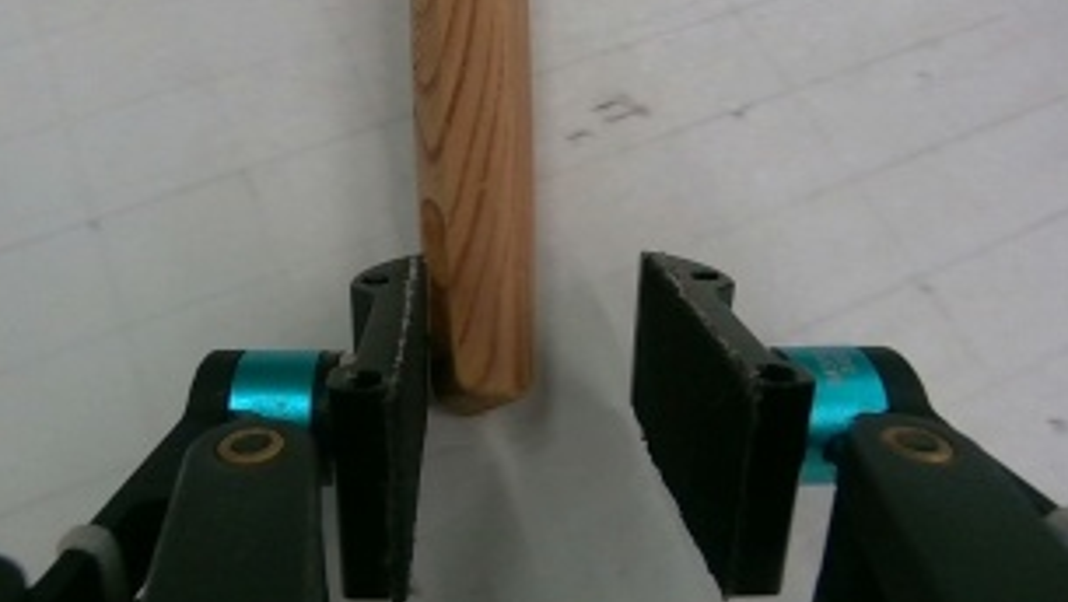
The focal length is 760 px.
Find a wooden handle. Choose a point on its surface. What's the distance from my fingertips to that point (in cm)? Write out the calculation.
Where the fingertips would meet: pixel (514, 334), depth ≈ 11.2 cm
Wooden handle: pixel (474, 57), depth ≈ 10.3 cm
Forward = object depth − fingertip depth = 10.3 − 11.2 = -0.9 cm
Right of the fingertips ≈ -0.6 cm
Down from the fingertips ≈ -3.8 cm
Distance = √(forward² + right² + down²) = √((-0.9)² + (-0.6)² + (-3.8)²) = 4.0 cm
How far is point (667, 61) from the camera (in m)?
0.136
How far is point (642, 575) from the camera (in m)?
0.102
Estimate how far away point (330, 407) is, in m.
0.067
